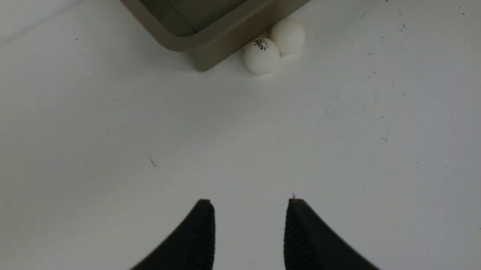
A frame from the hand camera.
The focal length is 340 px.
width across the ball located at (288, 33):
0.036 m
